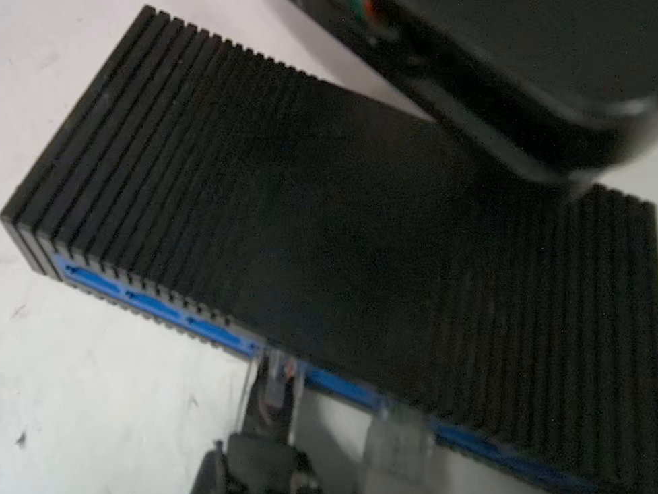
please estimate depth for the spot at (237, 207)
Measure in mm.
98mm.

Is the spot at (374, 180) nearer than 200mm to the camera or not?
Yep.

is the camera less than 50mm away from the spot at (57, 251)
Nope.

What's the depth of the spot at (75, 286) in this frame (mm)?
104mm.

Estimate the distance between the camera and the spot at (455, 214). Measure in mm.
111mm.

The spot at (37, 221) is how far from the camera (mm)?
84mm.

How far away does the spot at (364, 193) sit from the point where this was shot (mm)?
107mm.

